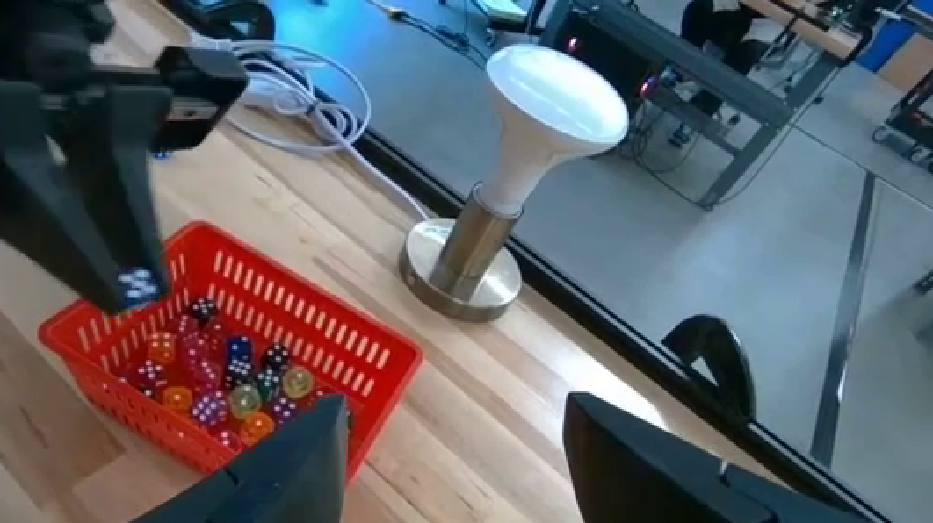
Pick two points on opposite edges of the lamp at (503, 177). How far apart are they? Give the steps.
Actual size ≈ 19.1 cm
Opposite edges: (422, 300), (579, 63)
Apparent size = √((579 − 422)² + (300 − 63)²) = 284 px
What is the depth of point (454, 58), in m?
3.08
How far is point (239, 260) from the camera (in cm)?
32.8
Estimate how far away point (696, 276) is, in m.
2.27
